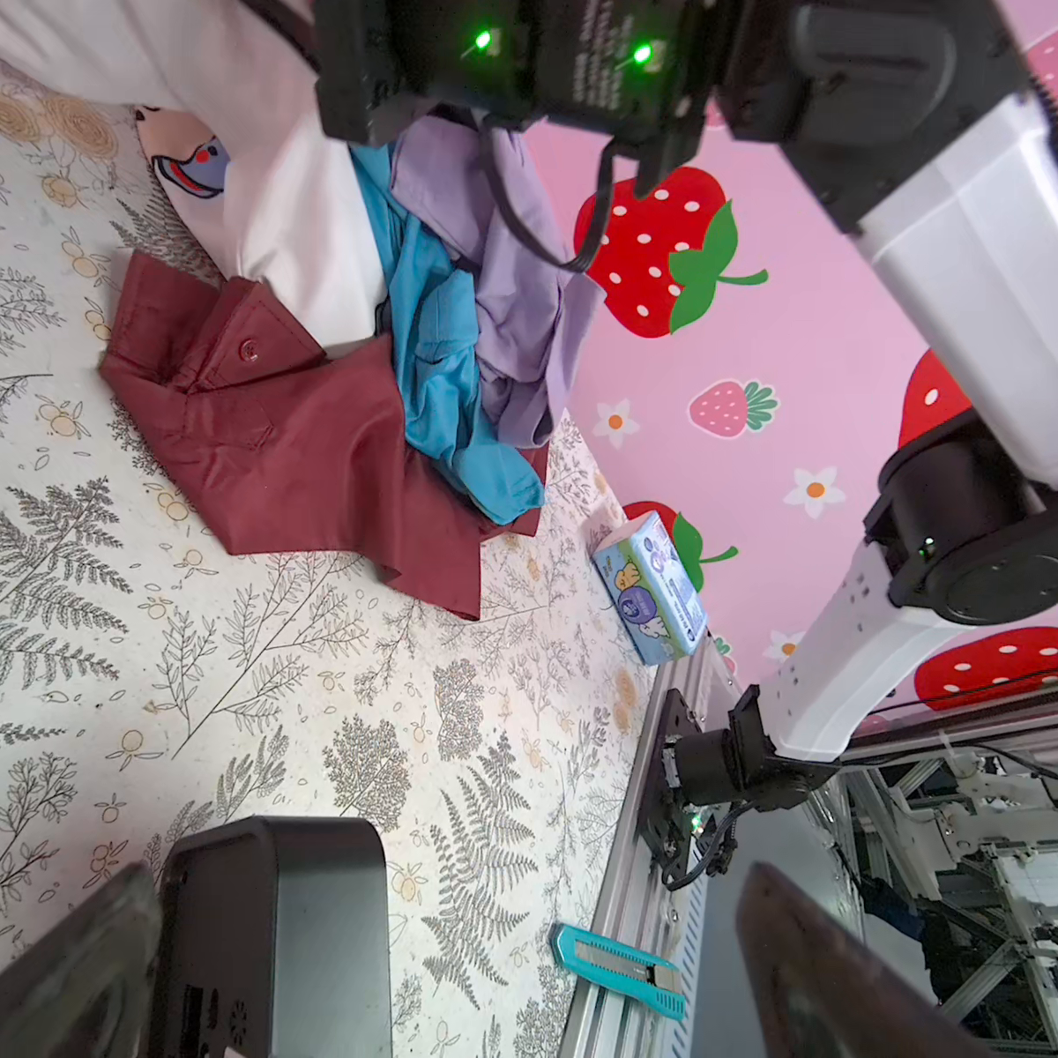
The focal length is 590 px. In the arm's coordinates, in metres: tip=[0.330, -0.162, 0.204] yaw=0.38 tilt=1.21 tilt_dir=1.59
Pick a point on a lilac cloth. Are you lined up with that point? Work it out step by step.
Lilac cloth: pixel (540, 302)
Going straight down, the gripper lands at: (74, 944)
Gap right in the image ≈ 0.122 m
Gap up in the image ≈ 0.319 m
Image right, in the arm's axes = (cos(yaw), sin(yaw)) = (cos(0.38), sin(0.38)) = (0.929, 0.371)
Image up, in the arm's axes = (-sin(yaw), cos(yaw)) = (-0.371, 0.929)
Move = gap right × image right + gap up × image up = 0.122 × (0.929, 0.371) + 0.319 × (-0.371, 0.929) = (-0.005, 0.342) m
Goal = tip + move = (0.330, -0.162) + (-0.005, 0.342) = (0.325, 0.180) m
Length of the move = √((-0.005)² + 0.342²) = 0.342 m
Lined up (within 0.02 m)? 0.342 ≥ 0.02, so no
